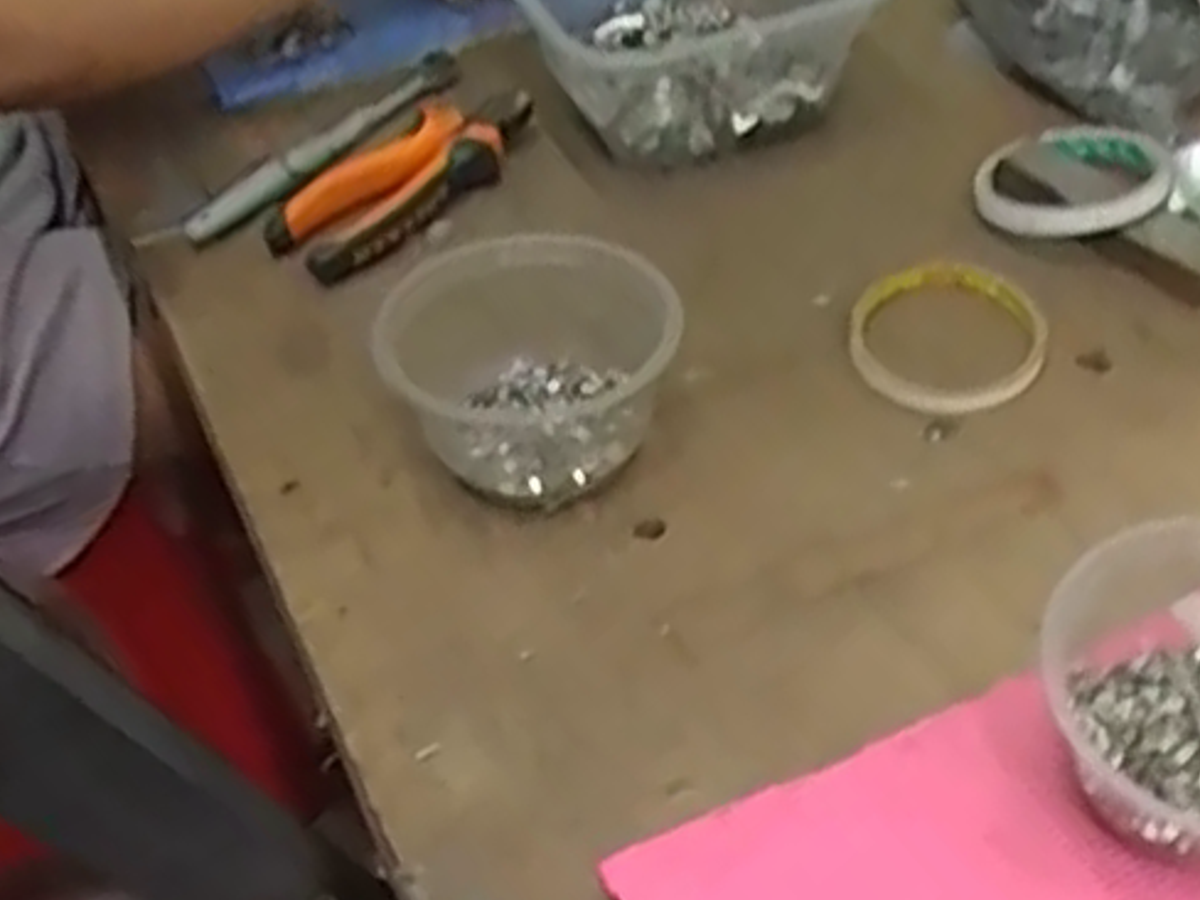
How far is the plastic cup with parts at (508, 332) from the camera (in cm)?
60.9
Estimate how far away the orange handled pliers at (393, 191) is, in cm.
73.1
